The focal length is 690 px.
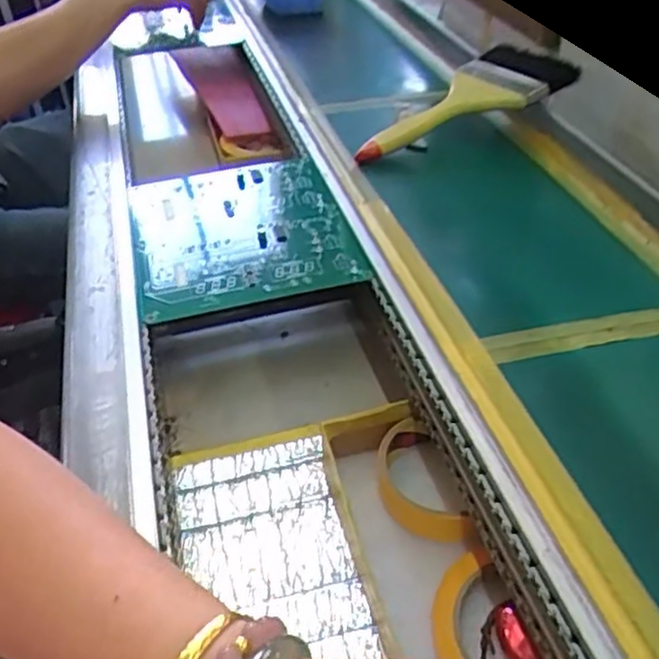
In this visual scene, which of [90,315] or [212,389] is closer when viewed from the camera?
[90,315]

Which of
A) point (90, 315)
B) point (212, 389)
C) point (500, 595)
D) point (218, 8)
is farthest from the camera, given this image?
point (218, 8)

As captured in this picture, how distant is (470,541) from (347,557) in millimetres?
77

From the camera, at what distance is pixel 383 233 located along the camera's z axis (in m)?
0.524

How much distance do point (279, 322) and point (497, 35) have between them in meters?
0.442

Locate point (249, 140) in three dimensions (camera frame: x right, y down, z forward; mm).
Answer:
(-98, -232, 854)

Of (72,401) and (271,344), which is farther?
(271,344)

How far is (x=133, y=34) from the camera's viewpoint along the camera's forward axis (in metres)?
1.169

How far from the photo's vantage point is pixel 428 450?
49.1 cm

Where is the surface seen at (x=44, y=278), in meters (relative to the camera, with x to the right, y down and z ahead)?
(-0.395, -0.071, 0.960)

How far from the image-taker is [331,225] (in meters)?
0.558

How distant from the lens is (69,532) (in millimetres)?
264

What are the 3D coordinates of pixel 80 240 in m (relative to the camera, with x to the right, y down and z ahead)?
(-0.202, -0.072, 0.561)

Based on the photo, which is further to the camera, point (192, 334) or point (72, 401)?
point (192, 334)

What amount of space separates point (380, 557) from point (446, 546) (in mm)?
42

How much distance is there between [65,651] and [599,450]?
0.878ft

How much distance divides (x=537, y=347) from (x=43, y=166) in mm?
984

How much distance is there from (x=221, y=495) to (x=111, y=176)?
1.129 feet

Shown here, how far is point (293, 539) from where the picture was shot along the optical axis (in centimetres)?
45.0

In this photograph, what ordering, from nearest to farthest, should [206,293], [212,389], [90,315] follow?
[90,315] < [206,293] < [212,389]

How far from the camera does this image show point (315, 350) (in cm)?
60.0

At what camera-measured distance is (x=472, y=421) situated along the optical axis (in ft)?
1.272

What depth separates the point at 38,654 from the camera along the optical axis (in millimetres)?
242
